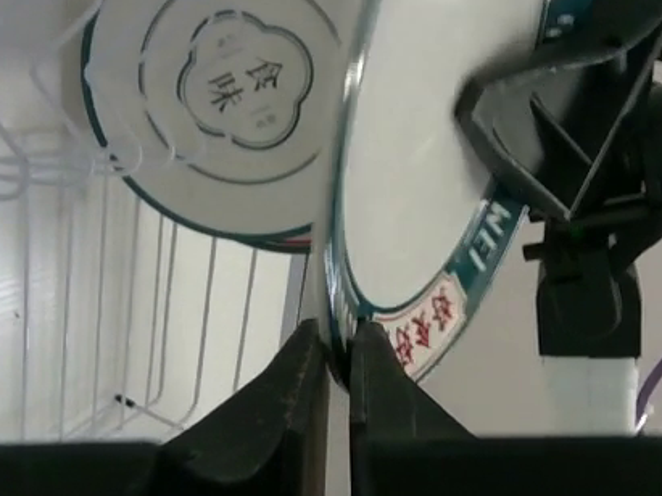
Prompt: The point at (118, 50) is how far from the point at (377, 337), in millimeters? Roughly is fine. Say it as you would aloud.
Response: Two hundred ninety-four millimetres.

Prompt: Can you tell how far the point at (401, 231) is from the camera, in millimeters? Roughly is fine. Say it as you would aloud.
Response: One hundred seventy-six millimetres.

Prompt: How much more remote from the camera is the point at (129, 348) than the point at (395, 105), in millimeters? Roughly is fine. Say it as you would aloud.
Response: Three hundred seventeen millimetres.

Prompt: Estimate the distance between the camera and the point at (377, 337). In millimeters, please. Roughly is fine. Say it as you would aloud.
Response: One hundred twenty-three millimetres.

